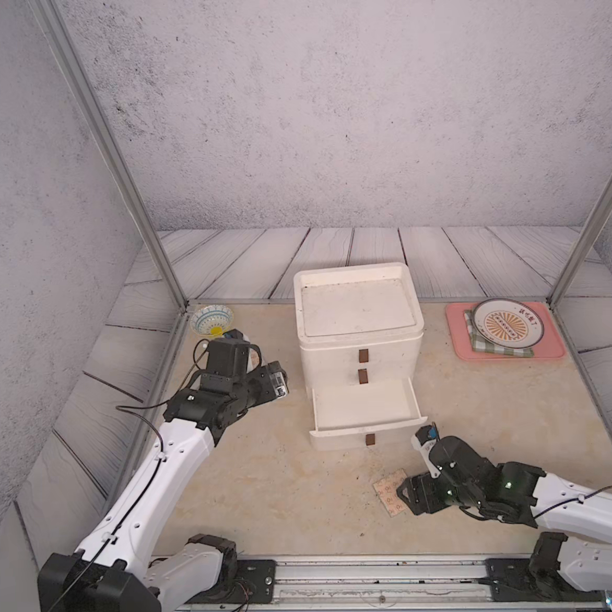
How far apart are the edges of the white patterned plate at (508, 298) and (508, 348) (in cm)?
16.7
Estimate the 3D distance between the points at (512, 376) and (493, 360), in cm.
6.3
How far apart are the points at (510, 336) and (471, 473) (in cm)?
61.3
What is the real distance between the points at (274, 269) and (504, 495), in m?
0.869
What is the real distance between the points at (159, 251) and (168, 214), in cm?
12.0
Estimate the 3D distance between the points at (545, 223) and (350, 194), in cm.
53.7
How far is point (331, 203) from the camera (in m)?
1.031
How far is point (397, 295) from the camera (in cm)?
92.3
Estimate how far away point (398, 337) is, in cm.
83.6
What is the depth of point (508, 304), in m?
1.183
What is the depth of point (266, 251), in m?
1.141
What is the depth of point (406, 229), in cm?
109.1
